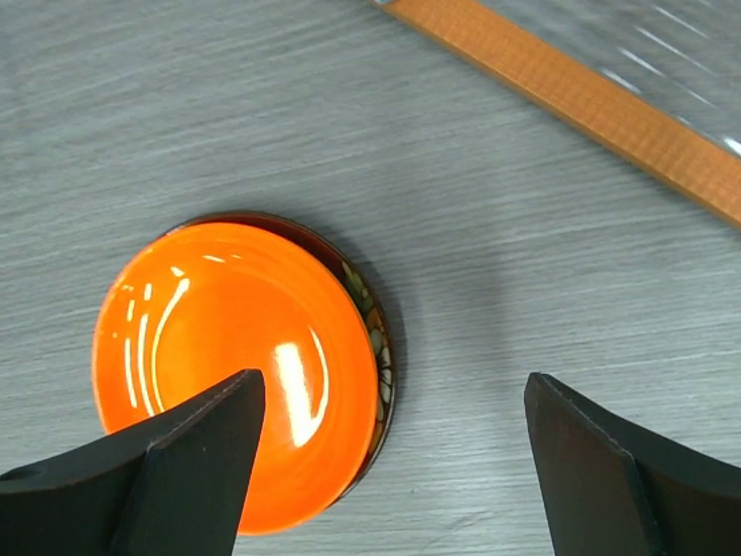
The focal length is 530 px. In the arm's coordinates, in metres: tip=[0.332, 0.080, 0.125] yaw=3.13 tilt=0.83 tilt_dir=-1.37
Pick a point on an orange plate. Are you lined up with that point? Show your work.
Orange plate: at (219, 300)
Spot straight below the gripper: (447, 343)
Gap right in the image ≈ -0.108 m
Gap up in the image ≈ 0.021 m
Image right, in the arm's axes = (cos(yaw), sin(yaw)) = (cos(3.13), sin(3.13)) = (-1.000, 0.012)
Image up, in the arm's axes = (-sin(yaw), cos(yaw)) = (-0.012, -1.000)
Move = gap right × image right + gap up × image up = -0.108 × (-1.000, 0.012) + 0.021 × (-0.012, -1.000) = (0.108, -0.022) m
Target = tip + move = (0.332, 0.080) + (0.108, -0.022) = (0.440, 0.058) m
Length of the move = √(0.108² + (-0.022)²) = 0.110 m
Lined up (within 0.02 m)? 0.110 ≥ 0.02, so no
